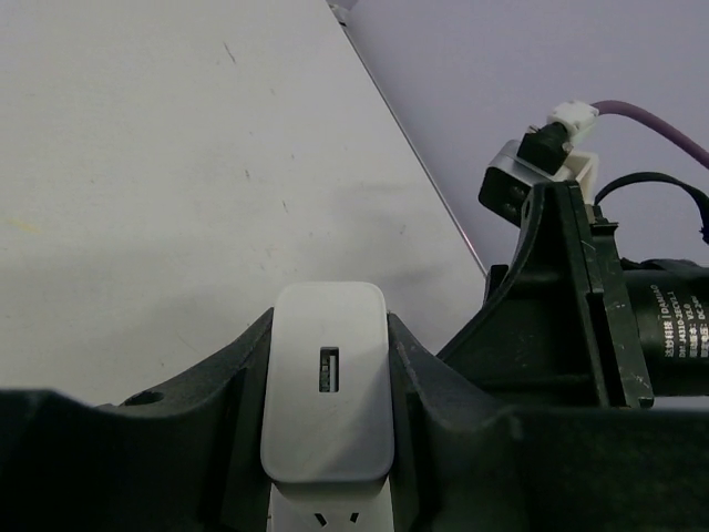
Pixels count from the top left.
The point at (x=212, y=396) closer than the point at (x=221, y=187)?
Yes.
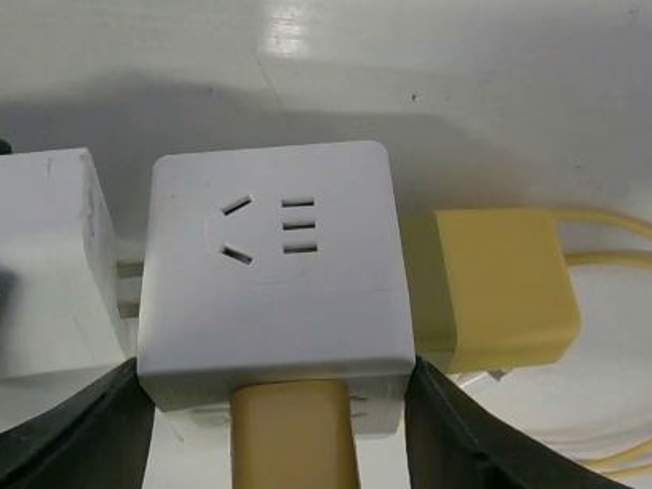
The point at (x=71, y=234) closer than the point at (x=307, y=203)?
Yes.
